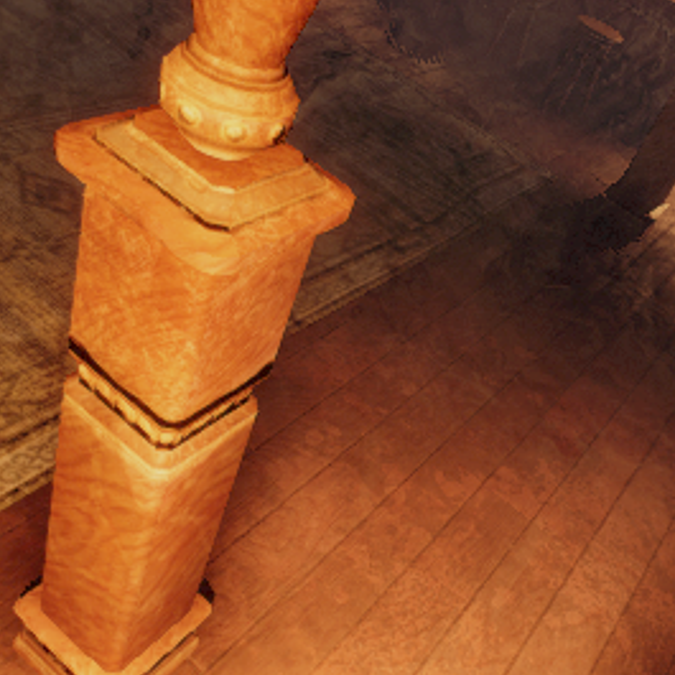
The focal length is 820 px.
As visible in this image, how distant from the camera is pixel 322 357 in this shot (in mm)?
3645

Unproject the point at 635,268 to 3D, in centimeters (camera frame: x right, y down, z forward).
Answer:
(196, -44, 514)

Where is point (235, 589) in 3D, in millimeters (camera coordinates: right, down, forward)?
(-319, 832, 2689)

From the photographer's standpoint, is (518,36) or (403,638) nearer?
(403,638)

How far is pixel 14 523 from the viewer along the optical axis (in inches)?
105

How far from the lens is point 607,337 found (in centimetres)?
445

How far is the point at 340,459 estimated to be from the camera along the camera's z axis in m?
3.23

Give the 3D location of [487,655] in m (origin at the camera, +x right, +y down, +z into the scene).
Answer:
(0.53, 1.11, 2.75)

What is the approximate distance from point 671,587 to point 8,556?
2484mm

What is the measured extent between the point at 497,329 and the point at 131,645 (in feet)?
8.58

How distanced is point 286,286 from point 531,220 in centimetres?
395

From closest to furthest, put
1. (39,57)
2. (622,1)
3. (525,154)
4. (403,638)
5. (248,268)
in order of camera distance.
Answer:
(248,268), (403,638), (39,57), (525,154), (622,1)

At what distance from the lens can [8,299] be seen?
3325 millimetres

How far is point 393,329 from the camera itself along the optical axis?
3.94m

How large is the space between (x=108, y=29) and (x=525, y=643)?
4.34 m

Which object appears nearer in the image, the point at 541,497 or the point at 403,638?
the point at 403,638

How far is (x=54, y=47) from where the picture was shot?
488cm

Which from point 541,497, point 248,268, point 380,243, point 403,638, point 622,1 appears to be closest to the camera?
point 248,268

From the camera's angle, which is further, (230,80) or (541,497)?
(541,497)

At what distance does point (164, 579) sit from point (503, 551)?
1551 mm

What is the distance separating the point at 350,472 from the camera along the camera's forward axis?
3196 mm

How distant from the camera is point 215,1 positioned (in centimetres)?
116

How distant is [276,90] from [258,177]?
14 cm
